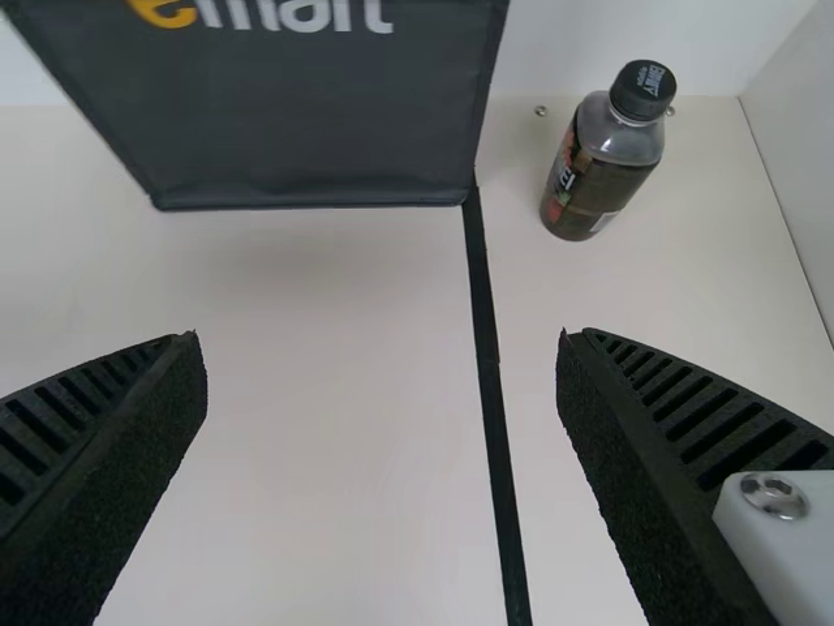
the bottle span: 16.1 centimetres
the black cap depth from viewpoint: 33.5 centimetres
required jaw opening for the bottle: 6.9 centimetres
